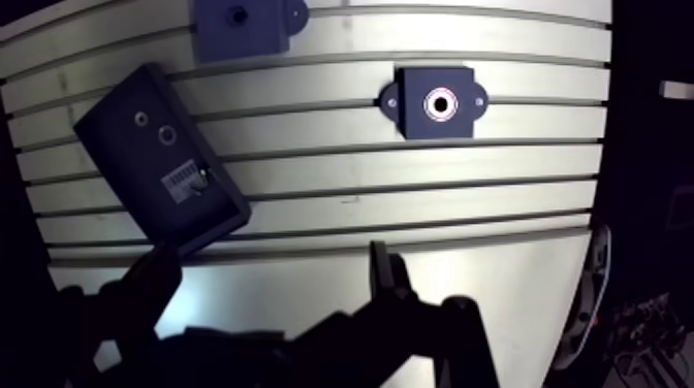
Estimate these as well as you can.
For the spot at pixel 171,216 versus the spot at pixel 620,311, the deeper object is the spot at pixel 620,311.
From the lens, the spot at pixel 531,235 is about 48 centimetres away.
The direct distance between the spot at pixel 500,322 and the spot at pixel 159,175 works out to 50 centimetres.
